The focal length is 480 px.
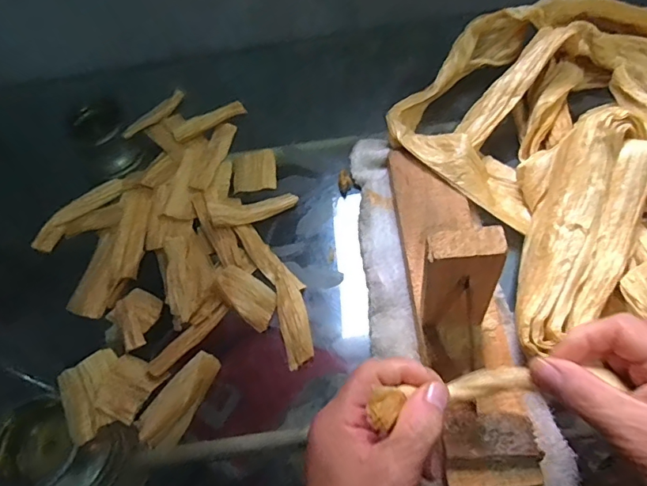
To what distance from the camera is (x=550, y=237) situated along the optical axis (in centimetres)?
34.6

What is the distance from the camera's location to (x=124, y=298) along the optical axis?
1.308 feet

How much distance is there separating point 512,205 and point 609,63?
20.0cm

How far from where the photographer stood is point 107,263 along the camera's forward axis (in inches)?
16.19

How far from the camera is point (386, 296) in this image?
0.379m

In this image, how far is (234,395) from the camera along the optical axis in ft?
1.978

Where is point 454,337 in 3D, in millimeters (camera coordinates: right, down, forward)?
(93, 67, 338)

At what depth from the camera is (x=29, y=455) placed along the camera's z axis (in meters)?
0.370

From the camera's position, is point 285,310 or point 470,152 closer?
point 285,310

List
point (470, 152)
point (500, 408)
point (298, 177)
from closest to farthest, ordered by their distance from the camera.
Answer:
point (500, 408) → point (470, 152) → point (298, 177)

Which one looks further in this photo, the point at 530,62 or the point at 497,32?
the point at 497,32

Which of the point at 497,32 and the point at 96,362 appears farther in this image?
the point at 497,32

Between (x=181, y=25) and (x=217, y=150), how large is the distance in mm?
186

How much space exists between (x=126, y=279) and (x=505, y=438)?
1.037 feet

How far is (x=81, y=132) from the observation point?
53.1 cm

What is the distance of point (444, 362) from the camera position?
333 millimetres

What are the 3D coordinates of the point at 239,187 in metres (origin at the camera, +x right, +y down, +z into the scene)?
(-0.081, -0.053, 0.456)

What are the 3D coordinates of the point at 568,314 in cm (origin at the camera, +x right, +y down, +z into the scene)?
(16.7, 4.9, 32.4)

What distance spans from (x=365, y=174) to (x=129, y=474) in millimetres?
347

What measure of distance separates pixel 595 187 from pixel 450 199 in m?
0.106

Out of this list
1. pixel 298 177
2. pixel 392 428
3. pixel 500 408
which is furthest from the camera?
pixel 298 177

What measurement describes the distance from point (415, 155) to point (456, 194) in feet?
0.170

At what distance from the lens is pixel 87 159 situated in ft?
1.791
